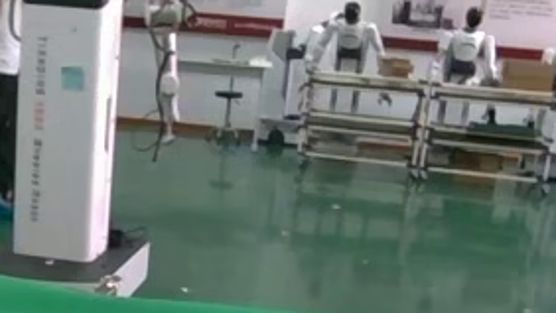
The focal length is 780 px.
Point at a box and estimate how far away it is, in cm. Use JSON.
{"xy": [523, 73], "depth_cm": 569.5}
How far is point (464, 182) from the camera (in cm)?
576.6
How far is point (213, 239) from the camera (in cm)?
400.9
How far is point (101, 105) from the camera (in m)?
2.53
